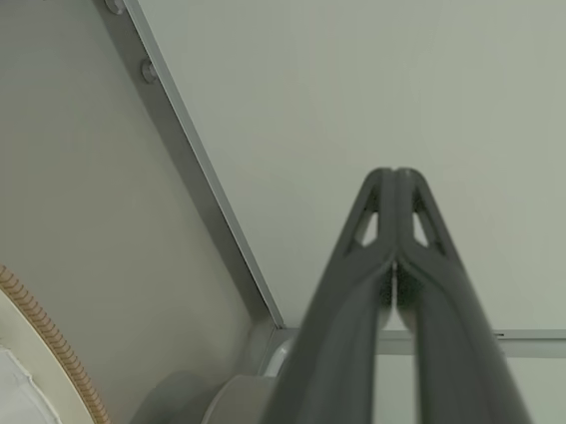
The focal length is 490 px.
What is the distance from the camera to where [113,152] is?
0.708 metres

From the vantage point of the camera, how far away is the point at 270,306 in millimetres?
938

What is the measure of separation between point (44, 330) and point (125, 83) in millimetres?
406

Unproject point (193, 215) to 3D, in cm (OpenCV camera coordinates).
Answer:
(-14.5, 0.4, 86.2)

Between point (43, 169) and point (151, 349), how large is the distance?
299 mm

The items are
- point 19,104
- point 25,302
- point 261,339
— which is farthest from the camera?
point 261,339

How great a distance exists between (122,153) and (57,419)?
35.6 cm

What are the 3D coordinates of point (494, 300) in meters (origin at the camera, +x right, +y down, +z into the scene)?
(0.347, 0.149, 0.769)

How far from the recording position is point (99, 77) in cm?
68.9

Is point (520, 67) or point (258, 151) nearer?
point (520, 67)

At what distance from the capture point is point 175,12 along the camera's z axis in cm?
63.3

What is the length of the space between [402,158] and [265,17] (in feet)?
0.852

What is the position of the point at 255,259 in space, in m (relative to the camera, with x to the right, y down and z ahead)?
(-0.043, 0.080, 0.876)

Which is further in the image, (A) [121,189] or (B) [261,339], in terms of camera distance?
(B) [261,339]

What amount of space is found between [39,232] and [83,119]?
6.06 inches

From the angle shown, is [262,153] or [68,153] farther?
[262,153]

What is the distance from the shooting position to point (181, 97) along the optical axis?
0.713 meters

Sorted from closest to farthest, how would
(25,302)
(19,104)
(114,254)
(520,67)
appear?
1. (25,302)
2. (520,67)
3. (19,104)
4. (114,254)

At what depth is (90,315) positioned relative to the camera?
669 mm

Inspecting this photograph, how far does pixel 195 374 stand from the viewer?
0.847m

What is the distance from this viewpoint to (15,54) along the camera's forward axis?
22.98 inches

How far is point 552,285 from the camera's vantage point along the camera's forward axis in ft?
2.346

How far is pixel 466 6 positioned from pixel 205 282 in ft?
2.006
